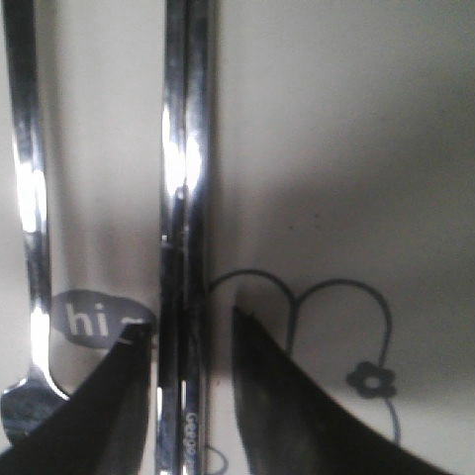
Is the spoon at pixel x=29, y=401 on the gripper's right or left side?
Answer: My answer: left.
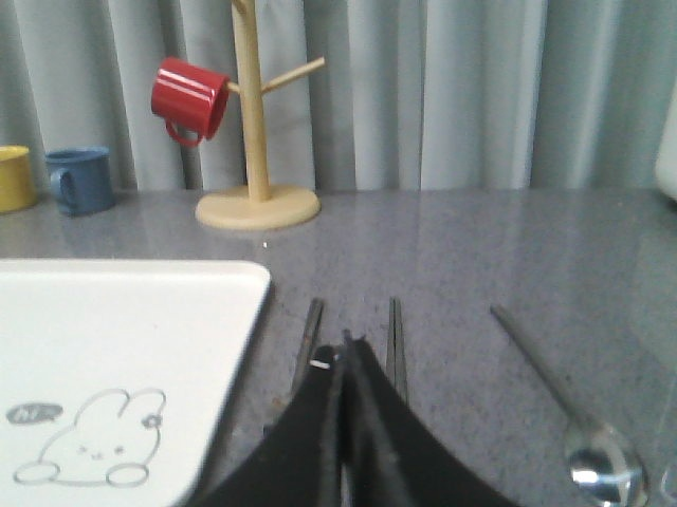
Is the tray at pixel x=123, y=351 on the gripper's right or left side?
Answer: My answer: left.
